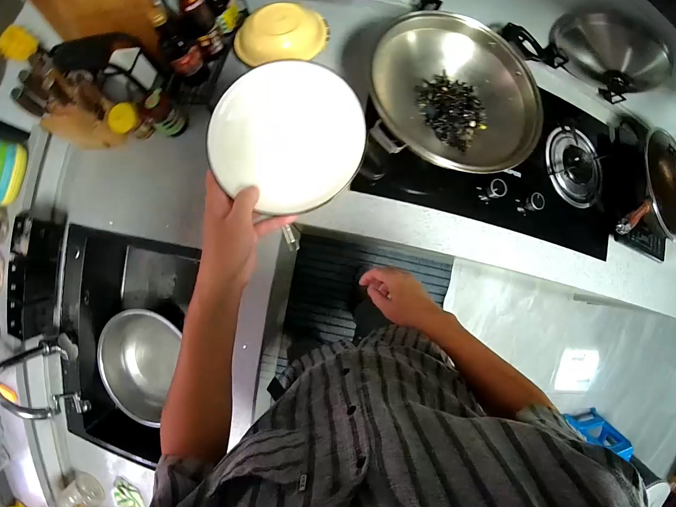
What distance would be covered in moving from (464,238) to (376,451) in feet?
1.746

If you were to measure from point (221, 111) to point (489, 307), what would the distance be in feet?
4.919

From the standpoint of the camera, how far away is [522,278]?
4.833 ft

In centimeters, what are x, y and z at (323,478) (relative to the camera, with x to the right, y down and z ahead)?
(-1.4, 19.3, 24.0)

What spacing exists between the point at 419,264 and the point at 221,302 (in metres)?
1.242

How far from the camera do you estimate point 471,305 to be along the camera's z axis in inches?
58.32

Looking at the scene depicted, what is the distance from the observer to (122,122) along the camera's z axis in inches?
21.48

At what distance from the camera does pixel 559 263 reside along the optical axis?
710 mm

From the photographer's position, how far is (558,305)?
1.504m

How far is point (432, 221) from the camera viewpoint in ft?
2.207

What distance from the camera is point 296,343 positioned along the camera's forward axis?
138.2cm

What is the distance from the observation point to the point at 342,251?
146.8 cm

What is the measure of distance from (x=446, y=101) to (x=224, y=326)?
0.580m

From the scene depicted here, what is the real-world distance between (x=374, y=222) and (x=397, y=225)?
0.047 meters

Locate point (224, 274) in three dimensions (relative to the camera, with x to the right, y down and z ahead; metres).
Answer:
(-0.114, 0.020, 0.324)

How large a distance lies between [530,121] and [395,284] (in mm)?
434

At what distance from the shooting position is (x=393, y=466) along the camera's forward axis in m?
0.222

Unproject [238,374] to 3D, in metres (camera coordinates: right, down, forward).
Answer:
(-0.210, 0.250, 0.645)
